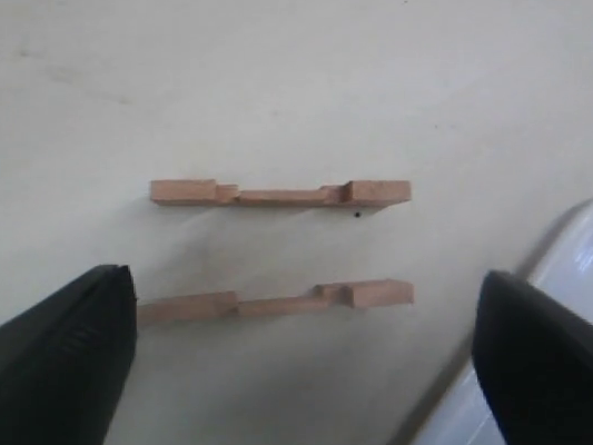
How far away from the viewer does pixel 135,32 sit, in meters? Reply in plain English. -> From the lens, pixel 135,32 is about 0.179 m away.
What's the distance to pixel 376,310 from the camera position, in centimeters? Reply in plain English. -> The distance between the lens and pixel 376,310 is 17.8 cm.
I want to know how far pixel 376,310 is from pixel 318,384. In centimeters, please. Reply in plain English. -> distance from pixel 376,310 to pixel 318,384 is roughly 2.9 cm
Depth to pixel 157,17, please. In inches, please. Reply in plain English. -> From the lens, pixel 157,17 is about 7.1 in away.
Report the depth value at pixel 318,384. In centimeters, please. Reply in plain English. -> The estimated depth of pixel 318,384 from the camera is 17.4 cm.
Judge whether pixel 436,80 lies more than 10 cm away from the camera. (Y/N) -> Y
